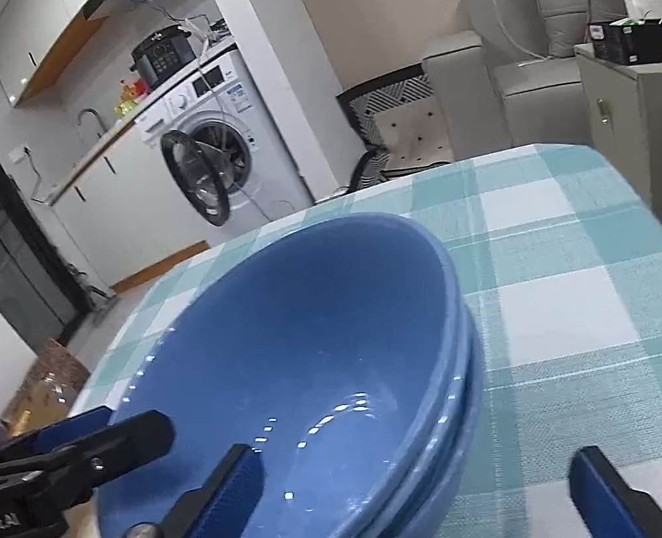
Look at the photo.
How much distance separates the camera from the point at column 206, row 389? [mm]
Approx. 202 mm
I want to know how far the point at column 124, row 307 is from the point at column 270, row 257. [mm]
Approx. 2546 mm
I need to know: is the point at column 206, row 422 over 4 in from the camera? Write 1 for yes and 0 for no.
1
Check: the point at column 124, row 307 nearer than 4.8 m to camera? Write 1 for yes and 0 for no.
1
